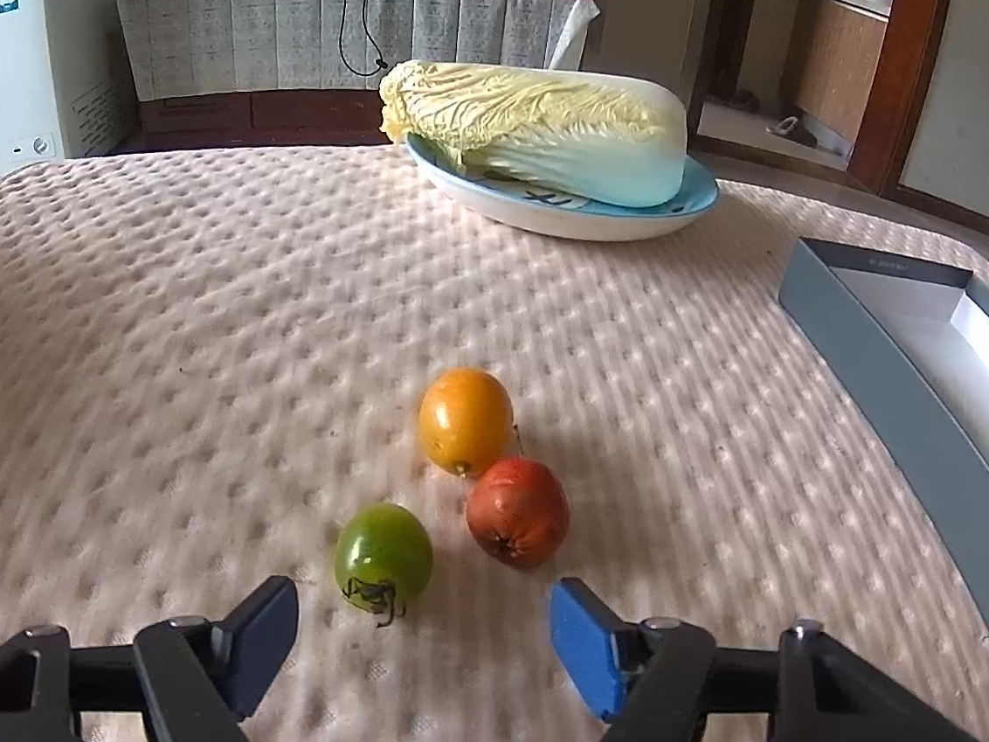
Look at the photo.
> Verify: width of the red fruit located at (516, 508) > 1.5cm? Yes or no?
Yes.
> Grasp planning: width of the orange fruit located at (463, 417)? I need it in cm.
3.1cm.
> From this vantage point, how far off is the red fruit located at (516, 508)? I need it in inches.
7.1in.
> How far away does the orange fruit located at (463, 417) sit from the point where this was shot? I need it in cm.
20.6cm.
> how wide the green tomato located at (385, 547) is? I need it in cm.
2.8cm.
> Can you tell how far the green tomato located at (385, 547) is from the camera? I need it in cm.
17.2cm.
